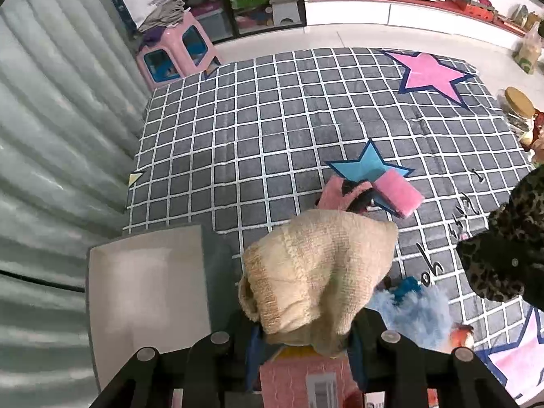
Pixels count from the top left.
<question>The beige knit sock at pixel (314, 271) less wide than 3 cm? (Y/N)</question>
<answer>N</answer>
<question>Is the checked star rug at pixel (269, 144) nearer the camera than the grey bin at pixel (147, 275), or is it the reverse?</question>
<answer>the grey bin</answer>
